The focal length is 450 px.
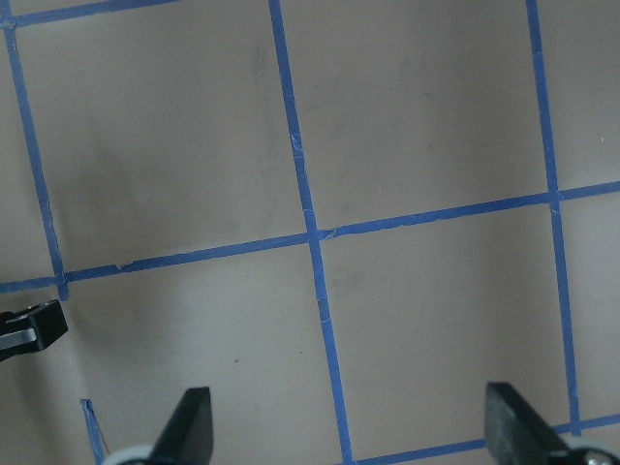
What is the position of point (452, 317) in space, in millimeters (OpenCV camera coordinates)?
(141, 85, 450)

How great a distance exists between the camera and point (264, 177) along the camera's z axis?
1.410 ft

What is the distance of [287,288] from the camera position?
442 mm

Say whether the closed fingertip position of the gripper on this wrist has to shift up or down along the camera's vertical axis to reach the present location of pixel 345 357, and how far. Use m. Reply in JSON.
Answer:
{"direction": "down", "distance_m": 0.068}

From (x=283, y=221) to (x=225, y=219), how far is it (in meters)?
0.056

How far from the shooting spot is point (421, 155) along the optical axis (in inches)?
17.03

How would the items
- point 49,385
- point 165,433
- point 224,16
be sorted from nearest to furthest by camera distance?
point 165,433 → point 224,16 → point 49,385

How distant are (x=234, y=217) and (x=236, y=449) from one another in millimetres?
236

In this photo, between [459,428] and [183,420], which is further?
[459,428]

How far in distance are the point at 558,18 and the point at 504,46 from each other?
0.189 ft

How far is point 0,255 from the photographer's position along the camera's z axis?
1.409 feet

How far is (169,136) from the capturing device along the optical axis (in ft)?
1.387

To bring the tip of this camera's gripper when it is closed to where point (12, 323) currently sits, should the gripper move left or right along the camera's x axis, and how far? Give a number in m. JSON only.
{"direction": "left", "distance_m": 0.232}

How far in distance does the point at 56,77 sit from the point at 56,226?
137 millimetres

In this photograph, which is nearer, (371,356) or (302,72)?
(302,72)

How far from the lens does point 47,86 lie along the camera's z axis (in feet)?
1.359

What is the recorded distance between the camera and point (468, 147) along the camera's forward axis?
0.433 meters

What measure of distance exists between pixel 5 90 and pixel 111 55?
104mm

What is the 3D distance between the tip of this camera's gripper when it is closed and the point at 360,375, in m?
0.308

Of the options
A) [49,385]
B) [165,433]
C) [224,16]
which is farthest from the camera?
[49,385]

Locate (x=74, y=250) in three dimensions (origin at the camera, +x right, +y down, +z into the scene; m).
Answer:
(-0.228, 0.017, 0.431)

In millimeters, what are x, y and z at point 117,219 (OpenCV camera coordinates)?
(-185, -13, 429)

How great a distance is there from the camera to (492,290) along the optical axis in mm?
449

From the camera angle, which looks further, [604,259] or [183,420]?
[604,259]

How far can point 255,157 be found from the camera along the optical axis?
42.7cm

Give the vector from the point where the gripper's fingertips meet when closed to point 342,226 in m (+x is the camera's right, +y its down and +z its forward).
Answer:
(0.018, -0.064, 0.277)

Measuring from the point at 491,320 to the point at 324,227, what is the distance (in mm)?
193
